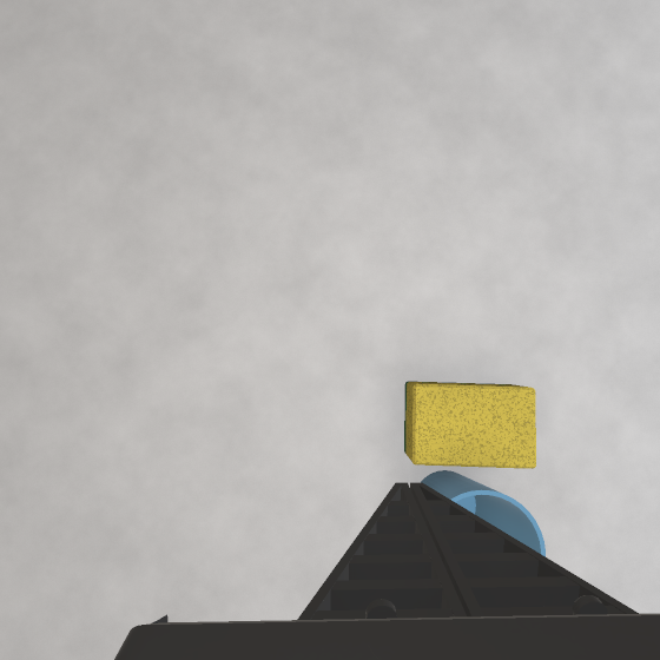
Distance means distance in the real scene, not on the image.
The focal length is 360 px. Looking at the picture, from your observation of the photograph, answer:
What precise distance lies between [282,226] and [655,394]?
36.5cm

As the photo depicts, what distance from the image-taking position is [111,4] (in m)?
0.352

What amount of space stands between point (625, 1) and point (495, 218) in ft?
0.824

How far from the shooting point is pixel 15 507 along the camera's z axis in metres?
0.315

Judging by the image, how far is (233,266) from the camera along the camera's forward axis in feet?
1.084

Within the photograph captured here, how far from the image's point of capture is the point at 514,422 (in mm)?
283

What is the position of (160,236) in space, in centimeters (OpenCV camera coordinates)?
(-15.6, -8.6, 33.3)

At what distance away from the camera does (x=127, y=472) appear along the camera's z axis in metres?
0.317

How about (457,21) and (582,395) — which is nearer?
(582,395)

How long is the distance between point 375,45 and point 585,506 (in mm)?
461

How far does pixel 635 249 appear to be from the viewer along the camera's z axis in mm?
329

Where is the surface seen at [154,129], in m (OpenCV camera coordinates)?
(-0.165, -0.190, 0.341)

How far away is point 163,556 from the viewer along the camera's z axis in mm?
311

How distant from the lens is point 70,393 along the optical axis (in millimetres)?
323

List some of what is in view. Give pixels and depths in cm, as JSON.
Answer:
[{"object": "sponge", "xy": [470, 424], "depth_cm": 28.3}]

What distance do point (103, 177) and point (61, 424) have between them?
0.229 metres

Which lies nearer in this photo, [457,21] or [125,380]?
[125,380]
